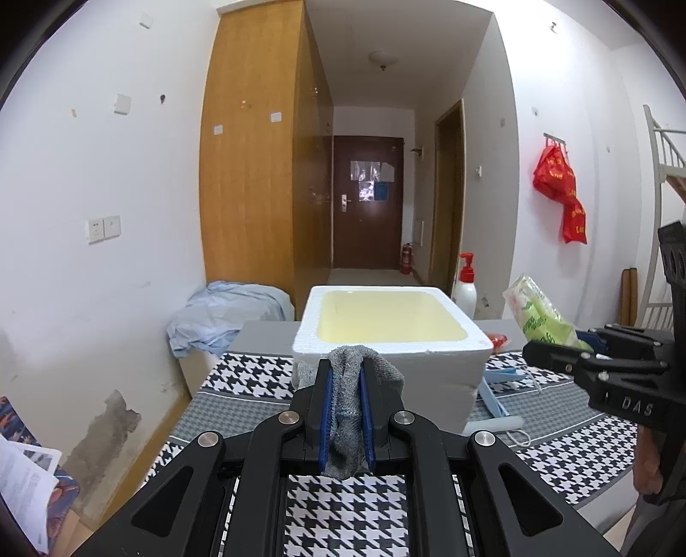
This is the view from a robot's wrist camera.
measured depth of point (x=395, y=139): 10.9ft
farthest of point (x=337, y=141) and point (x=233, y=229): point (x=337, y=141)
point (x=189, y=401)-to-point (x=418, y=135) depth gap: 6.0ft
measured depth of point (x=395, y=115): 10.5ft
